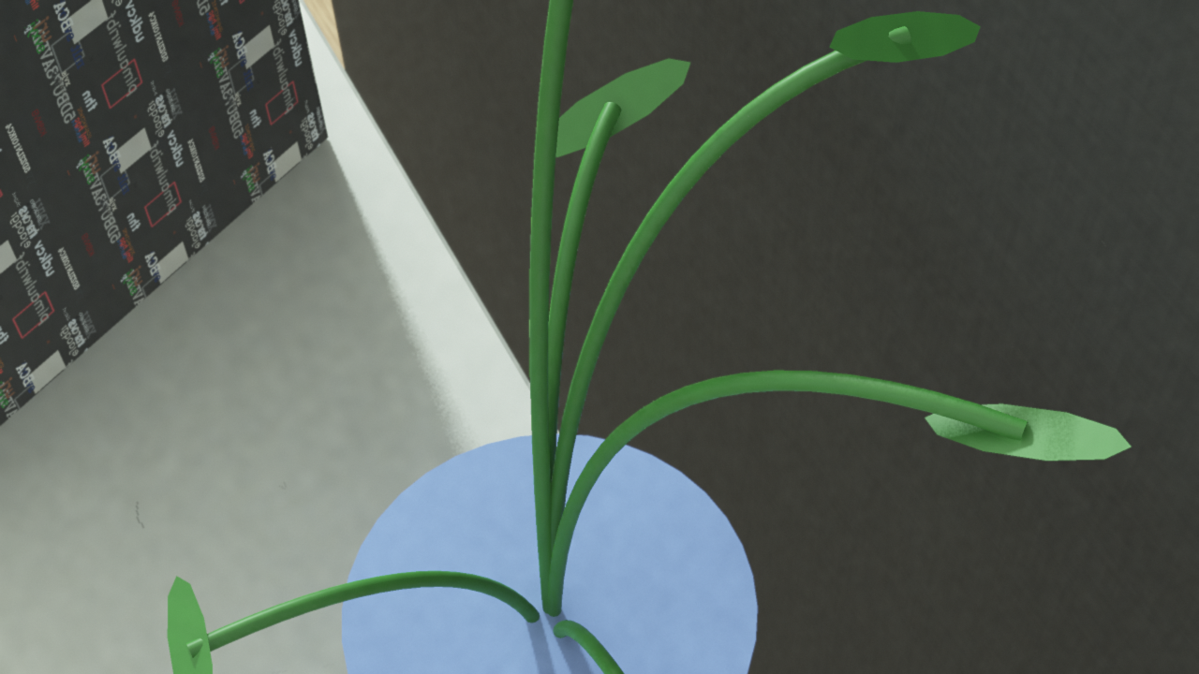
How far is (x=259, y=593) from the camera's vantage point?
23.39 inches

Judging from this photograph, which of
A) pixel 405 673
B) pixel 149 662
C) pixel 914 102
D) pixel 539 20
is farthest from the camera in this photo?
pixel 539 20

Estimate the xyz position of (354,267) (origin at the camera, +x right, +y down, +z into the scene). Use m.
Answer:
(-0.091, -0.026, 0.674)

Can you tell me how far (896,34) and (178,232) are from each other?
0.38 m

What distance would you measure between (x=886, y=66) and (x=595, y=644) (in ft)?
0.93

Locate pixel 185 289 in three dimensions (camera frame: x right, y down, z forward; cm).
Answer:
(-15.2, -1.7, 67.0)

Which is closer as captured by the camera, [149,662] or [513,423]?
[149,662]

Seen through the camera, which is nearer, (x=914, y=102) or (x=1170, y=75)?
(x=1170, y=75)

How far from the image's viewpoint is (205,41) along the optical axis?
622 mm

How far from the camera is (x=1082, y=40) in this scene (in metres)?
0.52

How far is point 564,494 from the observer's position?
433 mm

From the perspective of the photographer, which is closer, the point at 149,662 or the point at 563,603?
the point at 563,603

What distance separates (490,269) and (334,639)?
2.594 ft

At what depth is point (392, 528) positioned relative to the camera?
494 mm

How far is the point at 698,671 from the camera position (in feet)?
1.53

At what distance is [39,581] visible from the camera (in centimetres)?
59.9

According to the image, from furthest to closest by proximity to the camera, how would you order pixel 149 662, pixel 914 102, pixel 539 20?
pixel 539 20
pixel 914 102
pixel 149 662

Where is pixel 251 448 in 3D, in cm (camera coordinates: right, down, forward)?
(-12.0, 3.9, 62.8)

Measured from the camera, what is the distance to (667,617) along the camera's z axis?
47.6 cm

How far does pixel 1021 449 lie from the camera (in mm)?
323

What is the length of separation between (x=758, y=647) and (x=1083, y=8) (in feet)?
2.09

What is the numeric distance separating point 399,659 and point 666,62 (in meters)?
0.17

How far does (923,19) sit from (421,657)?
21.7 centimetres
